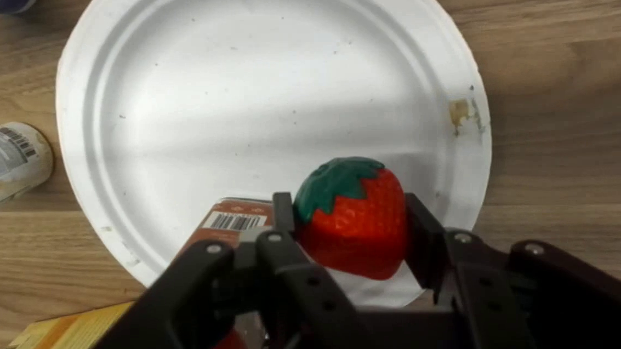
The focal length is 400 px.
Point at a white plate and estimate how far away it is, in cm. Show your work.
Location: (249, 70)
Opposite edges: (60, 137), (475, 65)
Apparent span = √((475 - 60)² + (137 - 65)²) = 421 px
Actual span ≈ 20.8 cm
Distance = focal length × actual span / apparent span = 400 × 20.8 / 421 = 19.8 cm
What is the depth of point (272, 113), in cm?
20.8
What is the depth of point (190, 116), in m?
0.219
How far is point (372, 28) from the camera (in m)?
0.174
